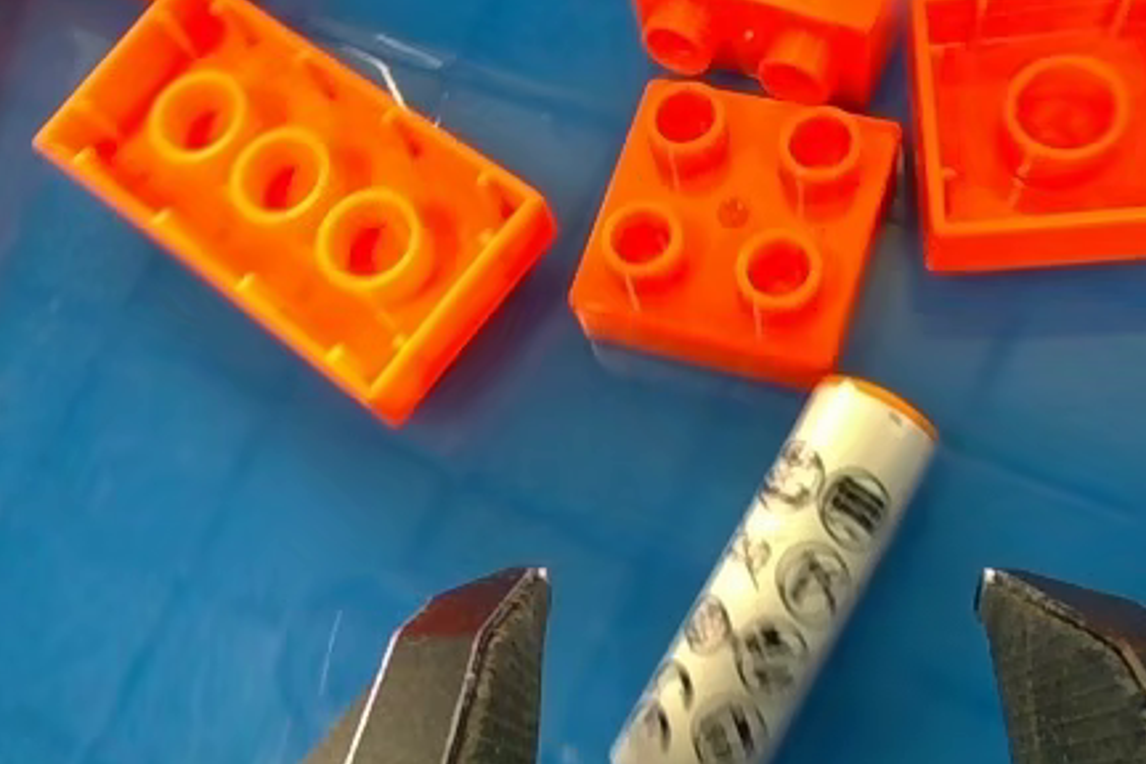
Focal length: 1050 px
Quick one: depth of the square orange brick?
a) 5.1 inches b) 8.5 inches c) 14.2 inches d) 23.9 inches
a
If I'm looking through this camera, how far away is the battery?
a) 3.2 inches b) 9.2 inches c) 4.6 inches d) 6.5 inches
c
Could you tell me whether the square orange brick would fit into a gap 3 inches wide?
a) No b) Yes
b
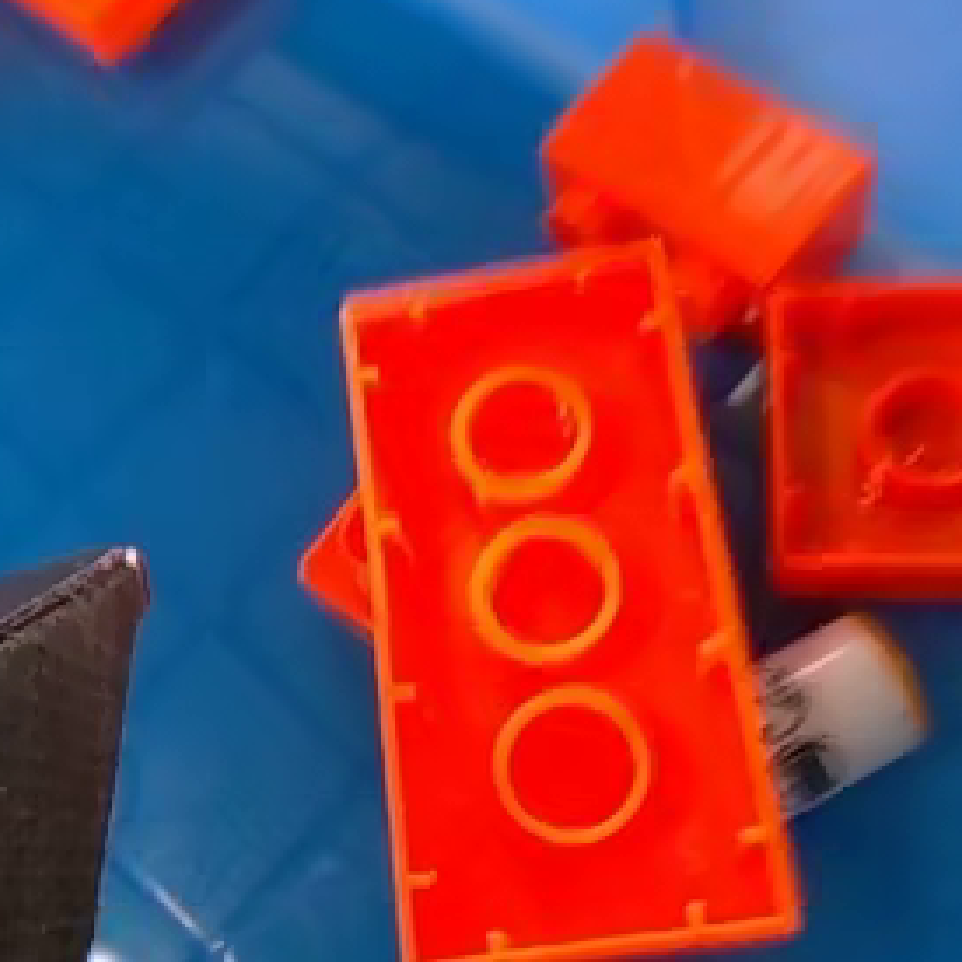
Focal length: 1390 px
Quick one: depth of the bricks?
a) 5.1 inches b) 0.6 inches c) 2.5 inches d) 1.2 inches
a
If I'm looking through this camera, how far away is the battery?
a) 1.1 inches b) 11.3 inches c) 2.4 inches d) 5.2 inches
d
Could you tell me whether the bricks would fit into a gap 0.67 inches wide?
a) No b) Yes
a
